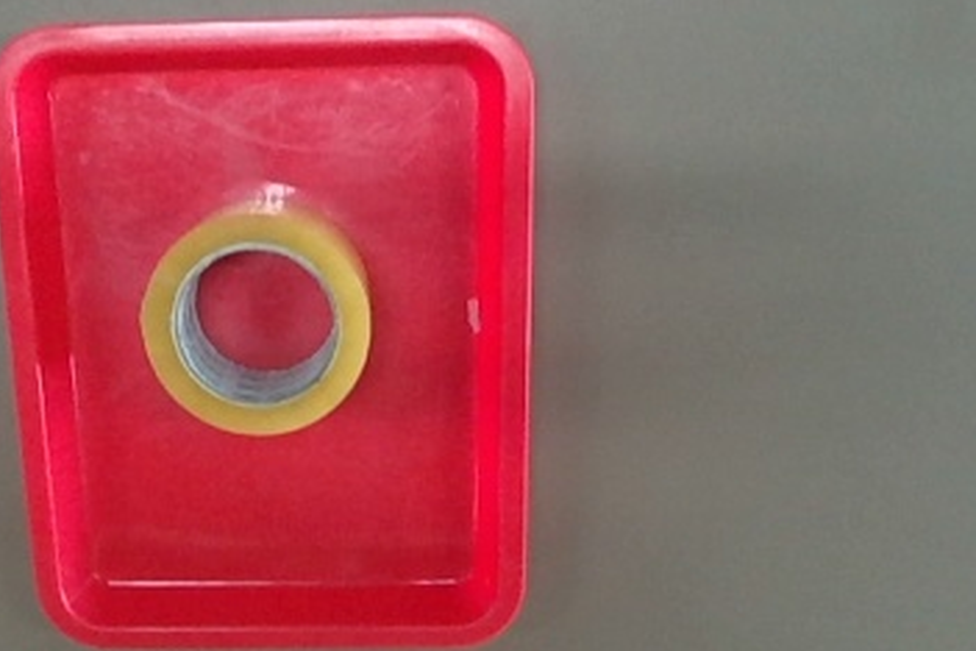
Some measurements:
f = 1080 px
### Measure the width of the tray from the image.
268 mm

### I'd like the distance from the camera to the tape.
575 mm

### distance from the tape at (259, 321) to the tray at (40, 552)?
174 mm

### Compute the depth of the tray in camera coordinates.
584 mm

